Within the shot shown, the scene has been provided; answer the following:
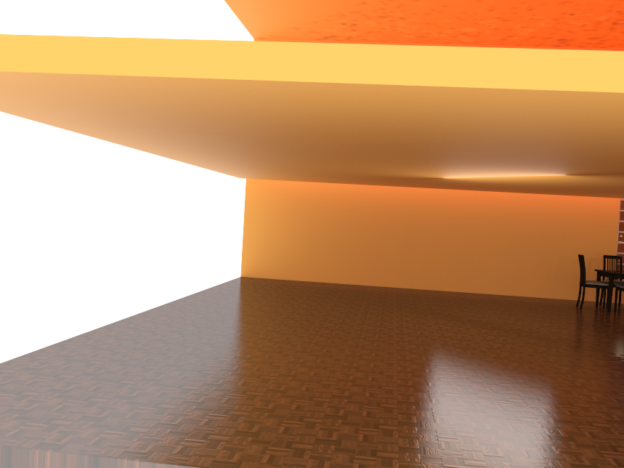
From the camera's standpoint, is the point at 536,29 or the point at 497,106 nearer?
the point at 497,106

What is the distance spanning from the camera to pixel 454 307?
8923mm

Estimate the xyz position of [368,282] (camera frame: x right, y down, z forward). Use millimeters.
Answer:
(981, 836, 11137)

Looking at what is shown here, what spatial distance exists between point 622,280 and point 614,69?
29.6 ft

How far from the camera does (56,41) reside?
291cm

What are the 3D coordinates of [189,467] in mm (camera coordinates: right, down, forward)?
(-544, 1035, 2867)

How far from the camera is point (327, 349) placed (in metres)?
5.55

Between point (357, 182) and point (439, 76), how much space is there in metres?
7.51

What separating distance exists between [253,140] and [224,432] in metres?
2.52

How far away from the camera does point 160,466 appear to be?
2884mm

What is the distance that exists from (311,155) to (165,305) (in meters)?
2.73

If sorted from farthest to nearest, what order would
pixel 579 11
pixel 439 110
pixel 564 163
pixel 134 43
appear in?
1. pixel 579 11
2. pixel 564 163
3. pixel 439 110
4. pixel 134 43

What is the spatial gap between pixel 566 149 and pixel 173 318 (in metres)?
4.16

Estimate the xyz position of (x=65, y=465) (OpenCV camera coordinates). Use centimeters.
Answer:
(-112, 105, 294)

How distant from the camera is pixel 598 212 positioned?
10.6 metres

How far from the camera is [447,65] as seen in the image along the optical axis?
269 centimetres

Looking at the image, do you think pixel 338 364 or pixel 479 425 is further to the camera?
pixel 338 364

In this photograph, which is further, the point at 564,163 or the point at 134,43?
the point at 564,163

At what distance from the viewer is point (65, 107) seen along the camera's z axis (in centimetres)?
396

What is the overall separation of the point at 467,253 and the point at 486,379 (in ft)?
20.7

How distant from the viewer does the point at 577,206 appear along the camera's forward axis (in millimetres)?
10669

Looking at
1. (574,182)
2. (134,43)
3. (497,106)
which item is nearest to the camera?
(134,43)

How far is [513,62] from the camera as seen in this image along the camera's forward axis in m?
2.65
